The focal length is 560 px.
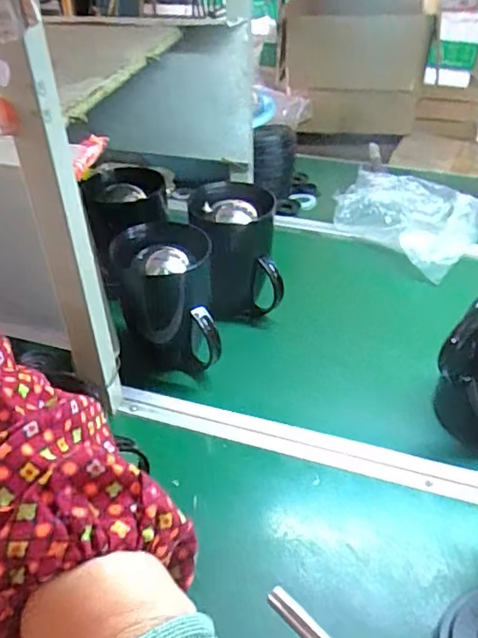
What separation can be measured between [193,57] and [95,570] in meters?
0.87

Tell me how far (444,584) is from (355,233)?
0.66 meters

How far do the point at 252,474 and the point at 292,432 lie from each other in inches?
3.00

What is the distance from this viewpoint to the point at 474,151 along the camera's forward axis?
1.78 metres

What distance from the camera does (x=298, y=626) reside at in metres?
0.47

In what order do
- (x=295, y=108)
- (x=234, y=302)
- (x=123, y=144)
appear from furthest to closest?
(x=295, y=108) → (x=123, y=144) → (x=234, y=302)

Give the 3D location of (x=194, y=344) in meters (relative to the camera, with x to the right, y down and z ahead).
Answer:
(-0.062, 0.036, 0.781)

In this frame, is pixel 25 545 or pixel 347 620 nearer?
pixel 25 545

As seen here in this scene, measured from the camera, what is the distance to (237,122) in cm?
103.7

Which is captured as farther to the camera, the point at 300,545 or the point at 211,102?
the point at 211,102

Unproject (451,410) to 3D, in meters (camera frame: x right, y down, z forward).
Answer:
(0.267, 0.115, 0.695)

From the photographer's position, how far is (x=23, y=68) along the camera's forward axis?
1.483ft

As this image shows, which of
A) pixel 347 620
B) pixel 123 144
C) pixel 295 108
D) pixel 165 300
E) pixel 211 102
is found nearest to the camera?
pixel 347 620

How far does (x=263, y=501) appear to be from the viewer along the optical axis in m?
0.63

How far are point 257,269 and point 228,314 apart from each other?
0.10 meters

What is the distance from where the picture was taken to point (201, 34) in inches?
37.30

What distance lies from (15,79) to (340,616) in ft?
1.85

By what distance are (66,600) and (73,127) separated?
594 millimetres

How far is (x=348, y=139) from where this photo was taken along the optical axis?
1722 millimetres

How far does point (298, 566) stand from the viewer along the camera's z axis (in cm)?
56.7

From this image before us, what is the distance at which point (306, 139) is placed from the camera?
178.7 cm

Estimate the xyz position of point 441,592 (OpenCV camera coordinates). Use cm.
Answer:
(20.1, 27.1, 54.6)
